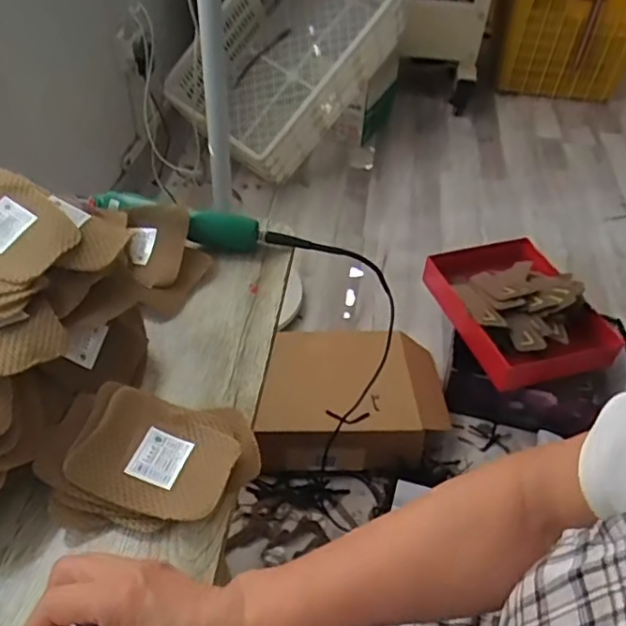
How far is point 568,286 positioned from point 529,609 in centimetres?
98.9

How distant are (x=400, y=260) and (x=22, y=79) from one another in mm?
1157

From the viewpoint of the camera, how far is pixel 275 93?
1950 millimetres

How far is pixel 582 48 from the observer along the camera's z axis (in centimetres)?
234.4

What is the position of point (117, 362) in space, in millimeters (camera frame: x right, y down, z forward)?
(-184, 47, 544)

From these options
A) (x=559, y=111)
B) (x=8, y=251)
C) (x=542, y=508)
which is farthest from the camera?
(x=559, y=111)

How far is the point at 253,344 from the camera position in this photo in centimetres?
59.5

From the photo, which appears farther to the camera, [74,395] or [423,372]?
[423,372]

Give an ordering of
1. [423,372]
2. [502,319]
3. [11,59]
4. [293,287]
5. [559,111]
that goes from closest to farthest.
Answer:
[502,319], [423,372], [293,287], [11,59], [559,111]

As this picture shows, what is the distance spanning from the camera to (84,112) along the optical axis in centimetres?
170.7

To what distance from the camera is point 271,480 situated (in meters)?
1.085

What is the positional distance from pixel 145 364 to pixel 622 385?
3.058 feet

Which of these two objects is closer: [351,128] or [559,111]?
[351,128]

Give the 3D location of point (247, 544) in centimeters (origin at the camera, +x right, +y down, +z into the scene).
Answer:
(-11.4, 40.3, 99.9)

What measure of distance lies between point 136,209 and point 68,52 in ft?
4.386

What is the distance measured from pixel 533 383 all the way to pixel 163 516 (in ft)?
2.785

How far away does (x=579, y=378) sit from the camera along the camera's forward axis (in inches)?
43.51

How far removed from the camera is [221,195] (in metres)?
1.278

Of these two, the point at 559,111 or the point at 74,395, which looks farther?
the point at 559,111

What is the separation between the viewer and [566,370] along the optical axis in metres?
1.102

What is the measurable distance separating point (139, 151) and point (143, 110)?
0.119 meters

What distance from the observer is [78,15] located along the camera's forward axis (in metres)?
1.628

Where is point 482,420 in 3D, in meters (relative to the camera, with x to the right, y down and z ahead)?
(0.342, 0.219, 1.204)
